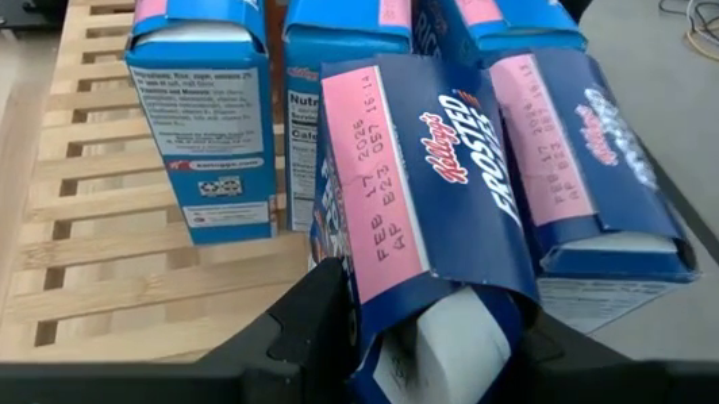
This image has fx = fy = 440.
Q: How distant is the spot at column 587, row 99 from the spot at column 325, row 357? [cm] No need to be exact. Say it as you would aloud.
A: Nine centimetres.
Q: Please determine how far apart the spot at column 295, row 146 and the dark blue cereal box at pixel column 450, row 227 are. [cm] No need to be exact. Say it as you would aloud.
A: Ten centimetres.
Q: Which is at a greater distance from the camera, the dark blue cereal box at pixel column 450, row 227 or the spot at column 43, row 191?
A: The spot at column 43, row 191.
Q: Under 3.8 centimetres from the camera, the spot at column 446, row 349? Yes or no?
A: No.
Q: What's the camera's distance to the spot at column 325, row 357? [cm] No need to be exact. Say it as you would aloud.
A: Eight centimetres.
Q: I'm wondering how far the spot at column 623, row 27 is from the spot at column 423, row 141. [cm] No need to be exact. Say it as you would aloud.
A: Two hundred fifty centimetres.
